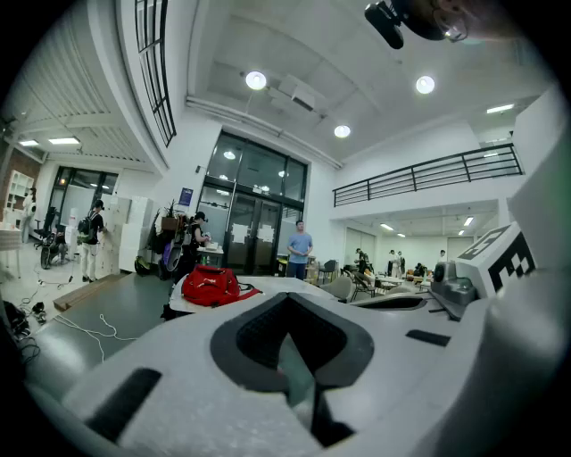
nearer to lens (the red bag / the surface at (341, 166)): the red bag
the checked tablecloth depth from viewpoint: can't see any checked tablecloth
the surface at (289, 132) range from camera: 4.14 metres
